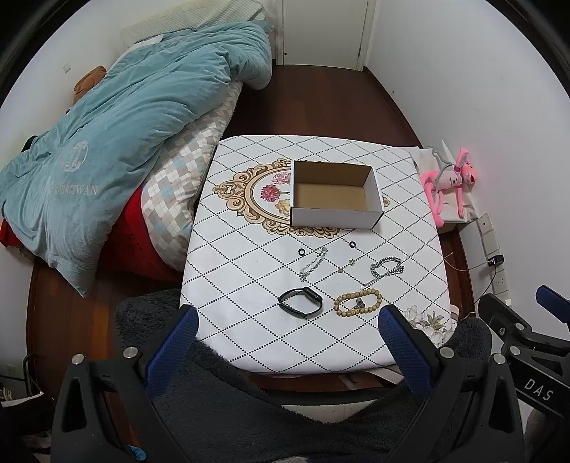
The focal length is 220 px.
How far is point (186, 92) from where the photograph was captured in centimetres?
44.8

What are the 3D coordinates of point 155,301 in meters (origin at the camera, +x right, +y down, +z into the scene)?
(-0.250, 0.112, 0.350)

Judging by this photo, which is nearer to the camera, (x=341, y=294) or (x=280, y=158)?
(x=341, y=294)

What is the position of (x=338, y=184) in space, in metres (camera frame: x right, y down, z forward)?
(0.121, -0.136, 0.492)

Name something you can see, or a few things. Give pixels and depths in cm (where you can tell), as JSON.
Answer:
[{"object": "diamond-pattern cloth", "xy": [232, 271], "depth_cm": 41.1}, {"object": "wooden bead bracelet", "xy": [358, 303]}, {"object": "thin silver chain", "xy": [312, 264]}, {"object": "teal duvet", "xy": [118, 142], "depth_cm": 34.5}, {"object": "black band", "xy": [300, 302]}, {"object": "silver link bracelet", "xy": [387, 267]}]

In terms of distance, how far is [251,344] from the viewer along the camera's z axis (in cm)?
35.4

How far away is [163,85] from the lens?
1.371 feet

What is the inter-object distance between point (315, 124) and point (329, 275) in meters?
1.215

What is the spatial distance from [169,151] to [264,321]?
0.499m

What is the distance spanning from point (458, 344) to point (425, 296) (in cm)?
13.6

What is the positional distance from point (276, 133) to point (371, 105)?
905mm

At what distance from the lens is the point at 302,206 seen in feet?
1.538

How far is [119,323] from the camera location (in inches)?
11.09

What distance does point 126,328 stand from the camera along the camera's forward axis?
0.919 ft

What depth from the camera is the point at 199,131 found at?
56.0cm

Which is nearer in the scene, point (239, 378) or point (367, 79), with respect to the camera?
point (239, 378)

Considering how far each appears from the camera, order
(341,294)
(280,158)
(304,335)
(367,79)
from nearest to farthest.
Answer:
(304,335) → (341,294) → (280,158) → (367,79)

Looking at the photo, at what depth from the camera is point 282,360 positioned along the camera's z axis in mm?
344
